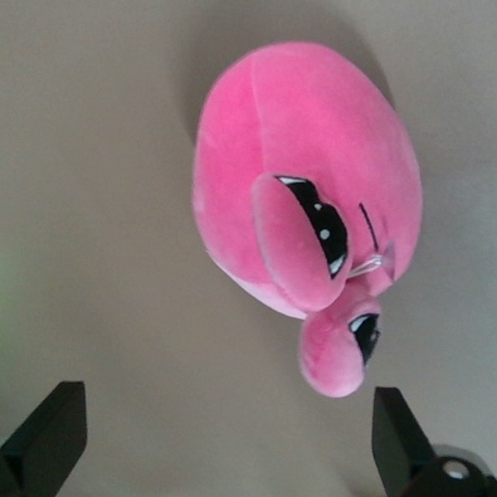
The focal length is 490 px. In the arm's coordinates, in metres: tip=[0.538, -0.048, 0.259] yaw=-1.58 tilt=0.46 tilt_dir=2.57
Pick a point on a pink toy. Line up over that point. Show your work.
Pink toy: pixel (308, 185)
Where the gripper would land: (326, 170)
Offset right in the picture ~ 0.010 m, ignoring height (the point only appears left of the landing spot because of the viewpoint)
Offset up in the picture ~ 0.046 m, ignoring height (the point only appears below the landing spot because of the viewpoint)
Picture right, in the arm's axes = (cos(yaw), sin(yaw)) = (cos(-1.58), sin(-1.58)) = (-0.009, -1.000)
Picture up, in the arm's axes = (-sin(yaw), cos(yaw)) = (1.000, -0.009)
Move = offset right * picture right + offset up * picture up = 0.010 * (-0.009, -1.000) + 0.046 * (1.000, -0.009) = (0.046, -0.010) m
New position = tip + move = (0.538, -0.048) + (0.046, -0.010) = (0.584, -0.058) m
Distance to move = sqrt(0.046**2 + (-0.010)**2) = 0.047 m
Lined up before moving (within 0.02 m)? 0.047 >= 0.02, so no
